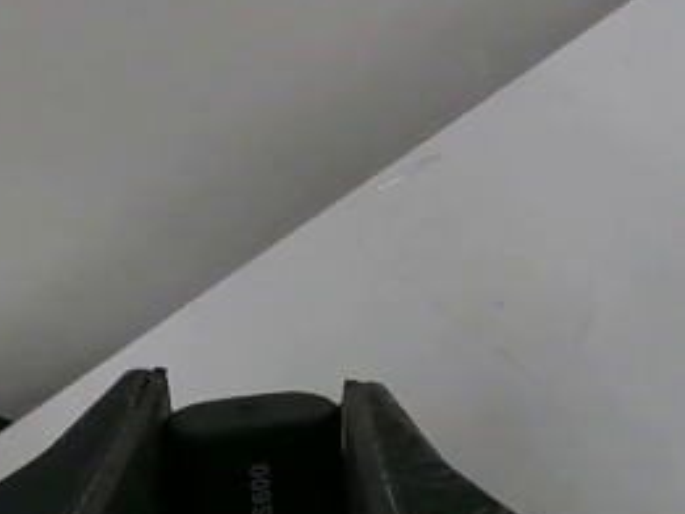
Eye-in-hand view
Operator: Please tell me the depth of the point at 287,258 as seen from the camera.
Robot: About 385 mm from the camera.
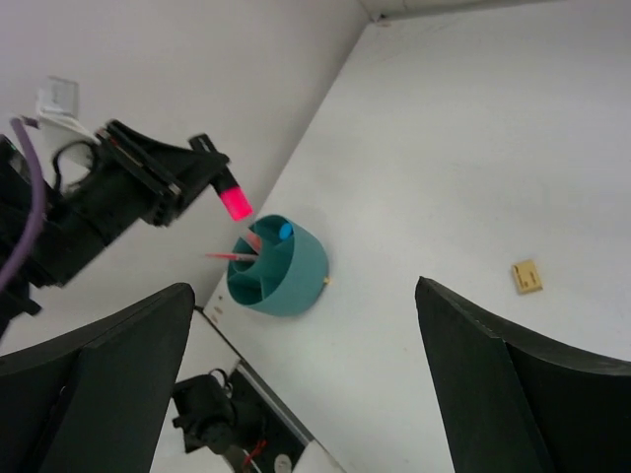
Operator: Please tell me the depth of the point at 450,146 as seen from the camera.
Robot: About 561 mm from the camera.
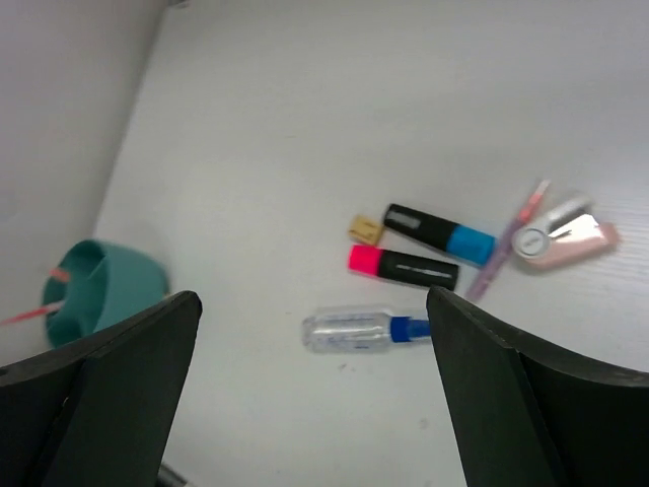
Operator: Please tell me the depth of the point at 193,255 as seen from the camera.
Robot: About 540 mm from the camera.
